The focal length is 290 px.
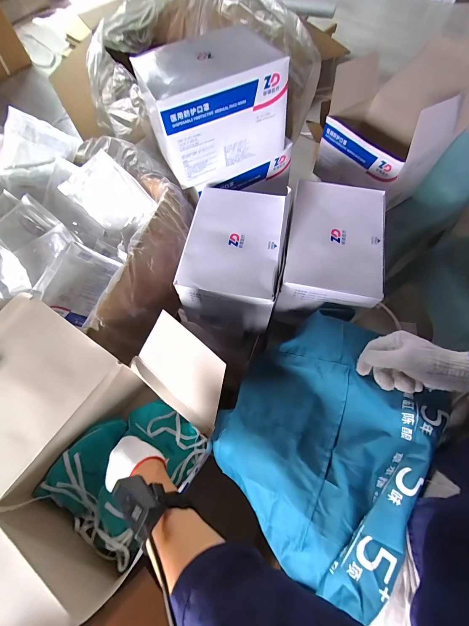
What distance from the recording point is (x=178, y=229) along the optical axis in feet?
2.085

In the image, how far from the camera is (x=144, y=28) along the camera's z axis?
0.926 metres

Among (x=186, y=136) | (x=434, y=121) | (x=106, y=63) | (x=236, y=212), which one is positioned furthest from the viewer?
(x=106, y=63)

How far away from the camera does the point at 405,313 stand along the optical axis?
1.116 meters

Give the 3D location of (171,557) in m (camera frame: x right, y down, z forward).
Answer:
(-0.062, 0.241, 0.289)

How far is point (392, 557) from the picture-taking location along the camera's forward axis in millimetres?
362

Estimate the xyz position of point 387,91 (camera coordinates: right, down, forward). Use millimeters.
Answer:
(470, -681, 900)

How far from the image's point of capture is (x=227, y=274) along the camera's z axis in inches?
22.55

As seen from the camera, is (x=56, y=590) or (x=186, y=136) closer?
(x=56, y=590)

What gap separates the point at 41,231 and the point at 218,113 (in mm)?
425

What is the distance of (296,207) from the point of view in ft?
2.068

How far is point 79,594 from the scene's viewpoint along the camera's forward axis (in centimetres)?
39.4

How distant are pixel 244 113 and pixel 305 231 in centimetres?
26.1

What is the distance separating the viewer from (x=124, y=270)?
1.785 ft

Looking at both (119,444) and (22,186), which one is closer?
(119,444)

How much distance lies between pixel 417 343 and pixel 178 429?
43.5cm

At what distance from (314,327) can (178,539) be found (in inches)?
16.02

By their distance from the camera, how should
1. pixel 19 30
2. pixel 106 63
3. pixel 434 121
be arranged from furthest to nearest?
pixel 19 30 → pixel 106 63 → pixel 434 121

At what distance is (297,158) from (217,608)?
1743 mm

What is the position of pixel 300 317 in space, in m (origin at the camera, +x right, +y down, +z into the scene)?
(0.163, 0.011, 0.718)

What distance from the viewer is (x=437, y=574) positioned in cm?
24.3

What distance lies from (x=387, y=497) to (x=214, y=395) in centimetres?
26.8

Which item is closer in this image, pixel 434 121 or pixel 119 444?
pixel 119 444
